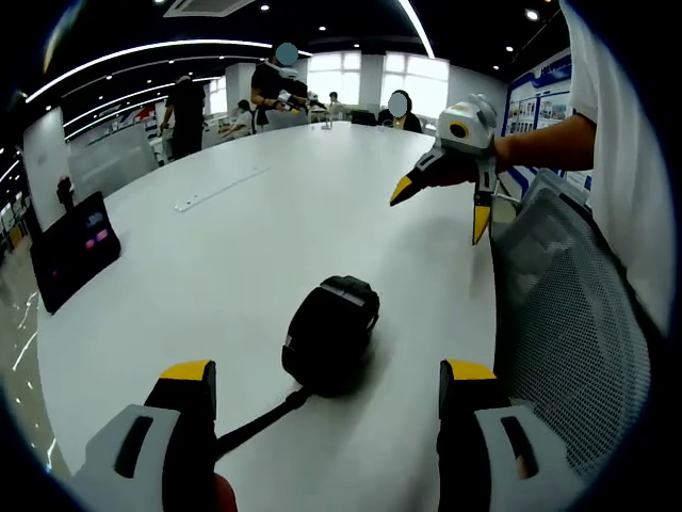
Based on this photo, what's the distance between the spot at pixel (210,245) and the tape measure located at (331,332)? That's roughly 27.8 cm.
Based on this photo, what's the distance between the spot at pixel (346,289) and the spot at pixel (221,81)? That's roughly 726.8 cm.
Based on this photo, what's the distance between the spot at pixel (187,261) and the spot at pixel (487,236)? That's roughly 54.0 cm.
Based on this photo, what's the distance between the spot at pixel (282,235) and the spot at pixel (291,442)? That's roughly 28.4 cm.
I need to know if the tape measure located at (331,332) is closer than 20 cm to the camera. yes
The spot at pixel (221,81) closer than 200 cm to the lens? no
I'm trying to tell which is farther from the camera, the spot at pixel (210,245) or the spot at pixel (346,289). The spot at pixel (210,245) is further away.
